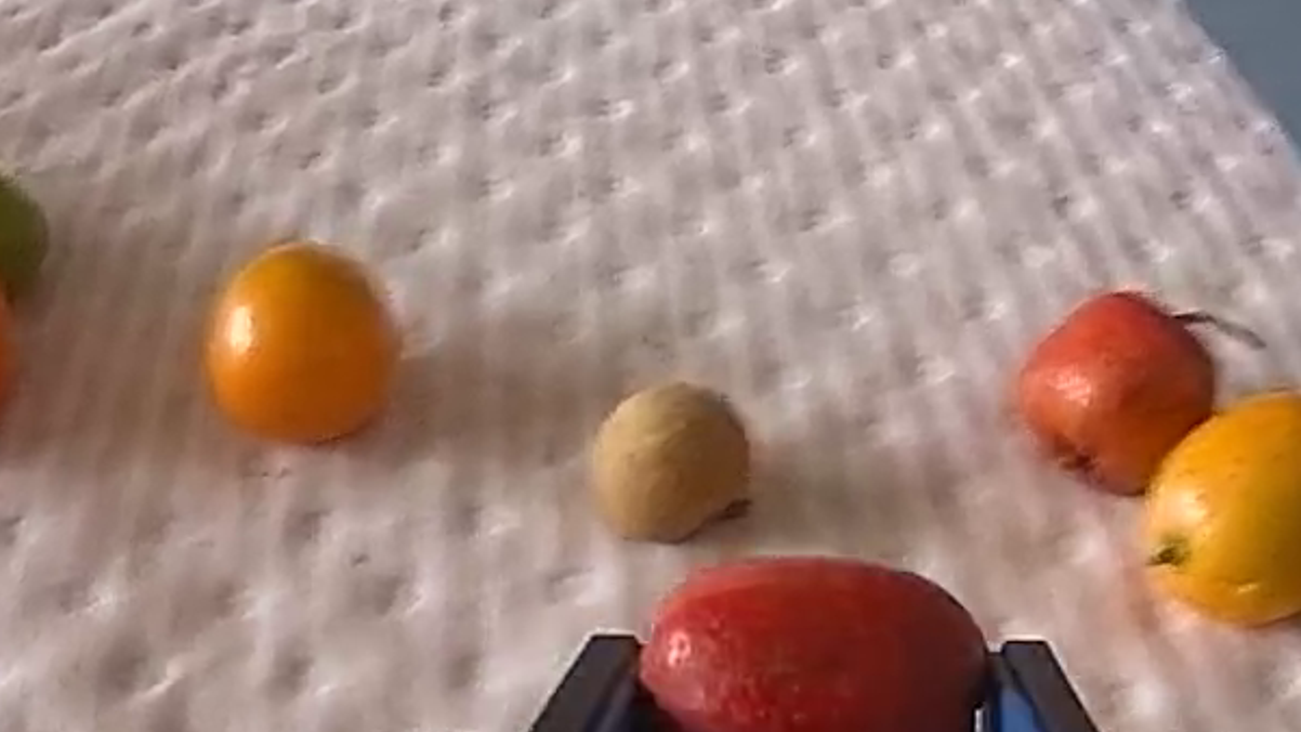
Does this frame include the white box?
No
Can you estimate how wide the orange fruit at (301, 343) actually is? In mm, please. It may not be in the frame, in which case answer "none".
32 mm
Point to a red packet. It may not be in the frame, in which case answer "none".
none
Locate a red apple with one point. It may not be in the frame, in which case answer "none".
(1113, 390)
